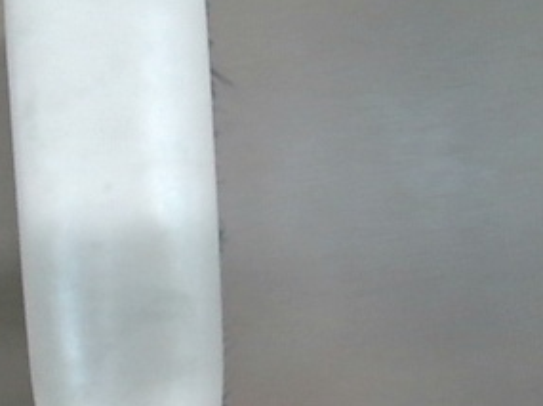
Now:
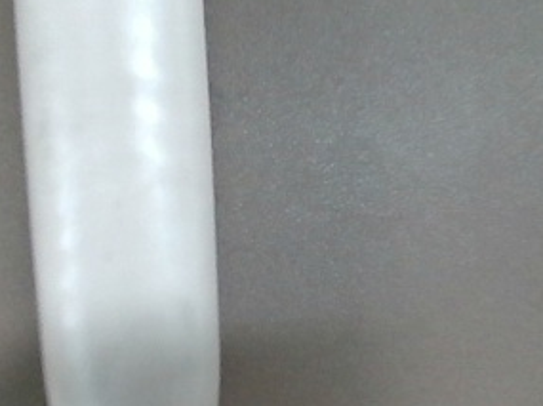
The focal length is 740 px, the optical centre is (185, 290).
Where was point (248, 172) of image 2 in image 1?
out of view
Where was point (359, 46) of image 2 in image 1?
out of view
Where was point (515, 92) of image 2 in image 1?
out of view
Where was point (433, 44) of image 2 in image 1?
out of view
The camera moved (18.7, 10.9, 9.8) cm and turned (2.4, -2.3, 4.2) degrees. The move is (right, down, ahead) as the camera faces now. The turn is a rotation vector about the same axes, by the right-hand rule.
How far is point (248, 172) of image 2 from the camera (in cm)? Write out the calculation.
Same point in image 1: out of view, so can't triangulate
Depth ≈ 19.1 cm
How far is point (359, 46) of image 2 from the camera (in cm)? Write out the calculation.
Same point in image 1: out of view, so can't triangulate
Depth ≈ 18.8 cm
